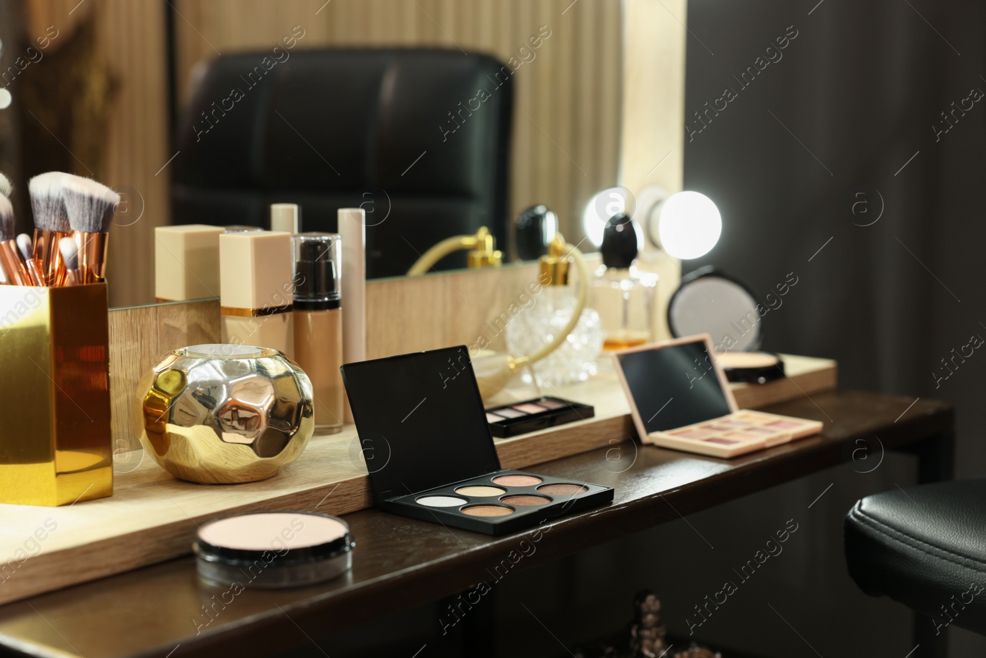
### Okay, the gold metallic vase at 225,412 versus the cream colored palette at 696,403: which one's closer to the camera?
gold metallic vase

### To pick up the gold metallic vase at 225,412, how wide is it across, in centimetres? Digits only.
10.7

